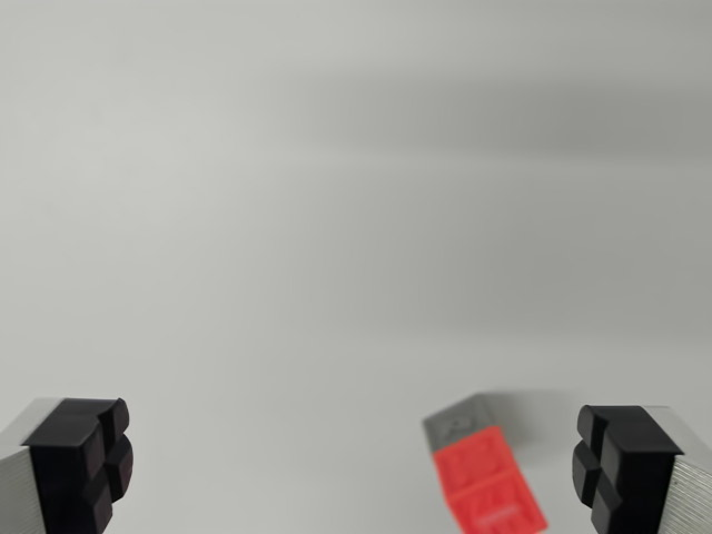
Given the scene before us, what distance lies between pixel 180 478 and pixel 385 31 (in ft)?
1.313

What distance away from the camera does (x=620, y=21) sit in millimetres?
402

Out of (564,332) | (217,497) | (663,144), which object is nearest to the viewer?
(663,144)

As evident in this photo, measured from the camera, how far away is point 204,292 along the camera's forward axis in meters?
0.446

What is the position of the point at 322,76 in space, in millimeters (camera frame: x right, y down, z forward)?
(-30, -138, 406)

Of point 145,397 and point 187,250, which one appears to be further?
point 145,397

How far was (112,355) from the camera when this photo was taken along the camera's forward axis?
0.458 metres

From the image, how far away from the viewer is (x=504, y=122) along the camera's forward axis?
0.418m

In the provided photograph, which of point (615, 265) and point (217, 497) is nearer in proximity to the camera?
point (615, 265)

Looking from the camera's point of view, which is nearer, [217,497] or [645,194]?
[645,194]

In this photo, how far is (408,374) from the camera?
47.1cm

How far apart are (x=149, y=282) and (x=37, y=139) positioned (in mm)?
129

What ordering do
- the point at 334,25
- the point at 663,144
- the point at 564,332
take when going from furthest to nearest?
the point at 564,332 > the point at 663,144 > the point at 334,25

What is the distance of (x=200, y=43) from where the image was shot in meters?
0.398

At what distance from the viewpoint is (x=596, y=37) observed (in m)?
0.405

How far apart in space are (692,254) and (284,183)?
1.069 ft

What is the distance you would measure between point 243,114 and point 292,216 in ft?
0.269

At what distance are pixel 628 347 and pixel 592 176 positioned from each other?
0.487ft

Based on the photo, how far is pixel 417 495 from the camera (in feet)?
1.648

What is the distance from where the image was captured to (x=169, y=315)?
450 millimetres

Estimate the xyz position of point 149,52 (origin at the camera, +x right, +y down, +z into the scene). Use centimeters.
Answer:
(-15.1, -15.2, 39.8)

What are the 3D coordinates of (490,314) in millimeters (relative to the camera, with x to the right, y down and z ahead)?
(102, 37, 458)
